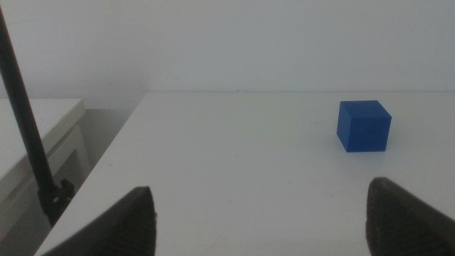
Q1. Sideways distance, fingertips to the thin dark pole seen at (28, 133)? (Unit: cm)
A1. 27.2 centimetres left

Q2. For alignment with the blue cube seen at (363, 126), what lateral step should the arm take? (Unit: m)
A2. 0.135 metres right

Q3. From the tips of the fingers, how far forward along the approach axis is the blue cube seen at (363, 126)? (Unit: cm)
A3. 31.2 centimetres

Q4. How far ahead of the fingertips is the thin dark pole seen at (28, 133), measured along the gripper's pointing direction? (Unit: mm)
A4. 296 millimetres

